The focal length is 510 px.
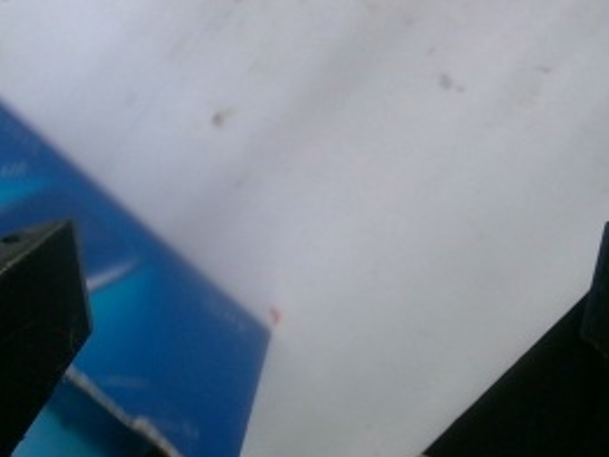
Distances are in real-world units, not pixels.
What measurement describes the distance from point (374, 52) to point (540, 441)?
29.1 cm

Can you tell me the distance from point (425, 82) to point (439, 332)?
0.539 ft

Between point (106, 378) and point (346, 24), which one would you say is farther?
point (346, 24)

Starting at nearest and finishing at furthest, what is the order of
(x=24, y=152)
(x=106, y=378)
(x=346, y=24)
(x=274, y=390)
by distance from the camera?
(x=106, y=378) < (x=24, y=152) < (x=346, y=24) < (x=274, y=390)

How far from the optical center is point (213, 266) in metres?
0.341

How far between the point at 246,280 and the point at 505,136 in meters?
0.191

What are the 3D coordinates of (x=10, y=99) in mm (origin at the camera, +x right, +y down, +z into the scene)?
(-193, -85, 322)

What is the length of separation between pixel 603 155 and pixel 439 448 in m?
0.230

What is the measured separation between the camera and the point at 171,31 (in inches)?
12.30

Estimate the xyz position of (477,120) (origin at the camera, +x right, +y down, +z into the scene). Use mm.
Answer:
(107, -68, 319)

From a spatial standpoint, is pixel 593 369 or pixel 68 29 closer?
pixel 68 29

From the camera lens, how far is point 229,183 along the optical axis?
330 millimetres

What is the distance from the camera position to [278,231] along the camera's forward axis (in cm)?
33.5

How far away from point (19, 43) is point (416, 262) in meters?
0.294

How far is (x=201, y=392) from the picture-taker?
227 mm

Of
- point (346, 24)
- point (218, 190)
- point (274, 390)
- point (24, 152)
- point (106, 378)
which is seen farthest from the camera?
point (274, 390)

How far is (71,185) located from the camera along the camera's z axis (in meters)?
0.299

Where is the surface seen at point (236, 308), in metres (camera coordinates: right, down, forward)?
(-0.045, 0.053, 0.335)

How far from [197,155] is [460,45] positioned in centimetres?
17.8

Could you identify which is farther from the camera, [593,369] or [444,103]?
[593,369]

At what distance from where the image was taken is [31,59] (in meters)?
0.317

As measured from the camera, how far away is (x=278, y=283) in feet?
1.122

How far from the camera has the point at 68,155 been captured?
0.328m
